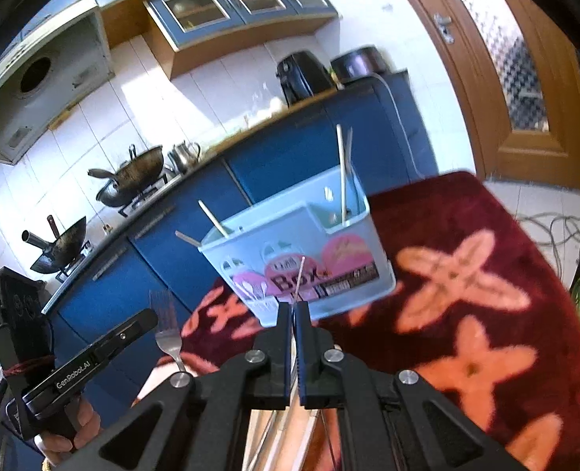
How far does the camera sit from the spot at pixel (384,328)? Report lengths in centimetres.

Somewhere near 21.3 centimetres.

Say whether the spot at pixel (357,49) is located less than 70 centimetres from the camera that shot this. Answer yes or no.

No

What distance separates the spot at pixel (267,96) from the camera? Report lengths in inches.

The depth is 40.5 inches.

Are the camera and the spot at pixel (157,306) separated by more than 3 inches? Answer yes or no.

Yes

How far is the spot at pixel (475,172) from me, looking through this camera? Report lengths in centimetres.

It's 116.5 centimetres away.

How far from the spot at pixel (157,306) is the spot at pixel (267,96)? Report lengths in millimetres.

Estimated: 1116 millimetres.

